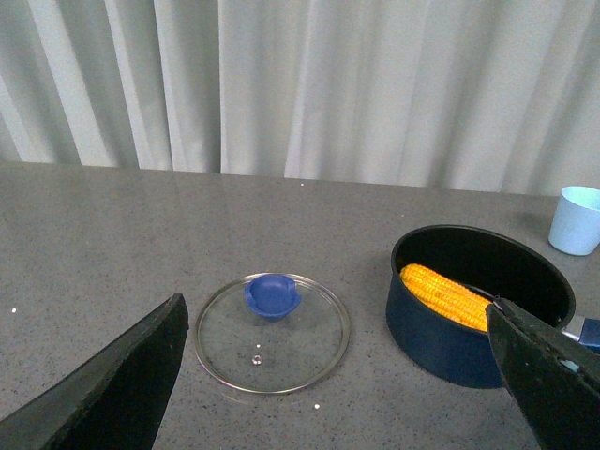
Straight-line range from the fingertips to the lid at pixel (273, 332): 31.9 cm.
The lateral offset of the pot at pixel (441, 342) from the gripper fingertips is 11.9 cm to the right.
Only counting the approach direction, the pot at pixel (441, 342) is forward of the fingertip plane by 16.2 cm.
